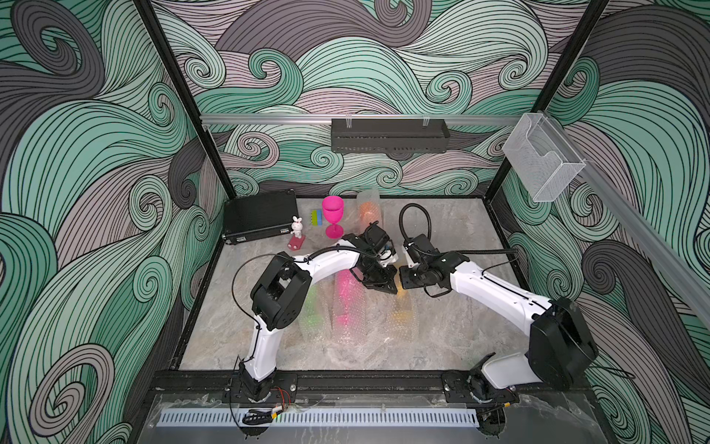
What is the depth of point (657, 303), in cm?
59.7
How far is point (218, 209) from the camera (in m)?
1.152
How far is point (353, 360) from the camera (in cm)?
79.8
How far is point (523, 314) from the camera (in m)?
0.457
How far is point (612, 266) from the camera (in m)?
0.697
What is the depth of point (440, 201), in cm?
123.2
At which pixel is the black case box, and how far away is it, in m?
(274, 213), 1.177 m
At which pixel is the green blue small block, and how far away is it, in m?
(315, 216), 1.145 m
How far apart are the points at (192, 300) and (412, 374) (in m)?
0.786
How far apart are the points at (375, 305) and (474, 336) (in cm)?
32.2
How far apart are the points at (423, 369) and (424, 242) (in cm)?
39.6
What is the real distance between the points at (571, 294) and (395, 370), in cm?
58.8
